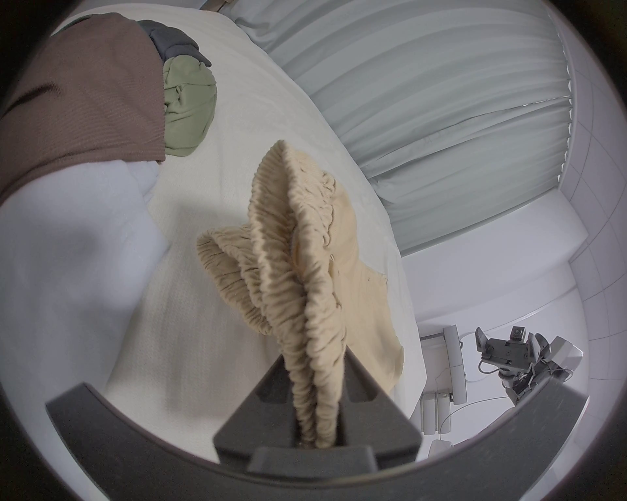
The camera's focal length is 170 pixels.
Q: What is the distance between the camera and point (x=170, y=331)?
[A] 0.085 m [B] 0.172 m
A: A
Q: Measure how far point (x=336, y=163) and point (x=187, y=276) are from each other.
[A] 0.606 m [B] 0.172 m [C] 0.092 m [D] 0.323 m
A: A
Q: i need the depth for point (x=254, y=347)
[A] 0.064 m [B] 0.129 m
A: B
